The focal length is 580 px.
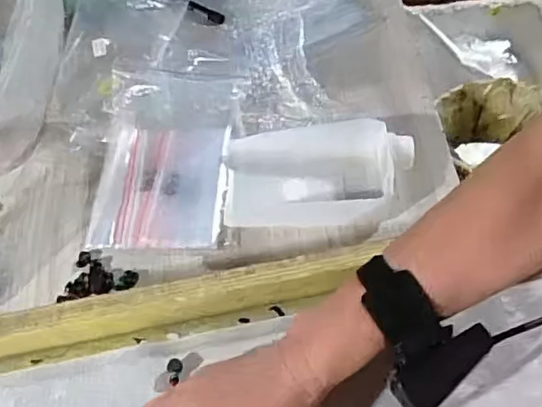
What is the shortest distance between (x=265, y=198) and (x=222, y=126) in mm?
112

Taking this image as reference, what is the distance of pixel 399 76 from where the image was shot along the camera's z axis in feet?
3.462

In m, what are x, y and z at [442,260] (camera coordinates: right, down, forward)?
(0.108, 0.035, 0.363)

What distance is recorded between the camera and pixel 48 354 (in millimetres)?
451

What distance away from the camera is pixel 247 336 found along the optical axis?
44.8cm

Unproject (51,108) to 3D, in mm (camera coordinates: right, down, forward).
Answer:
(-257, -111, 671)

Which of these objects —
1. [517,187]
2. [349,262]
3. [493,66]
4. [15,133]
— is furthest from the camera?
[493,66]

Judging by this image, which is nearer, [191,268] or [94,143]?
[191,268]

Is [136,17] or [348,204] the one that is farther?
[136,17]

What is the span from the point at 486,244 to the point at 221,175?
13.20 inches

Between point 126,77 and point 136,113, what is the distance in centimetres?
4.5

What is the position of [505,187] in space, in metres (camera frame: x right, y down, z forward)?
(0.140, -0.009, 0.344)

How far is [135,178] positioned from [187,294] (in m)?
0.245

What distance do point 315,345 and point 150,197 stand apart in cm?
31.8

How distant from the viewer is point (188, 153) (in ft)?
2.131

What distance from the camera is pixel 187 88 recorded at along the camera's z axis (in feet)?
2.226

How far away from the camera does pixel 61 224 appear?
62.2 centimetres

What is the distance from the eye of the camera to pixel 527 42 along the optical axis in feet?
4.750

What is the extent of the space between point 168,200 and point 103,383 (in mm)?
233

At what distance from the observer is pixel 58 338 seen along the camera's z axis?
0.441 metres

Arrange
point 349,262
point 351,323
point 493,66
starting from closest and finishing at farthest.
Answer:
point 351,323, point 349,262, point 493,66

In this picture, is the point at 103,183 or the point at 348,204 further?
the point at 103,183

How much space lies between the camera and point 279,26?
2.333ft
